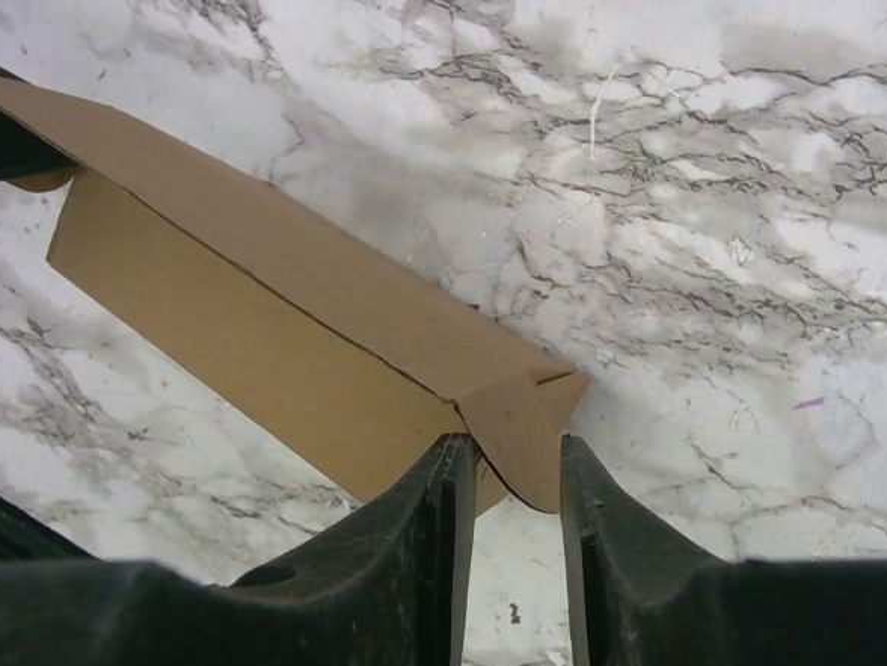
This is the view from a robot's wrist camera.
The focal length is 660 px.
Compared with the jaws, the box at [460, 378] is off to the left.
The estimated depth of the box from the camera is 175 millimetres.
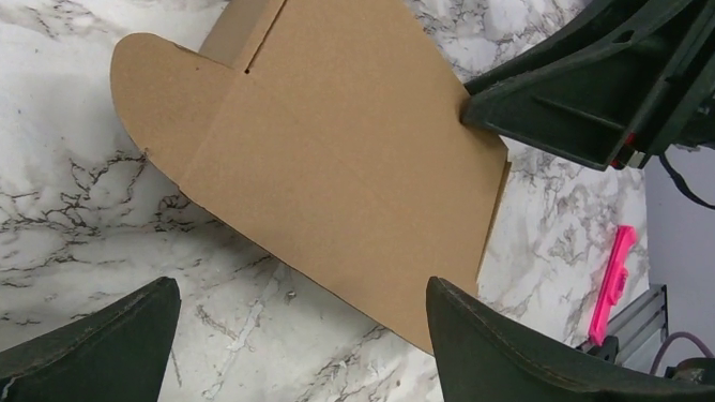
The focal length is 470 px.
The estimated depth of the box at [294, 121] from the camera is 174 millimetres.
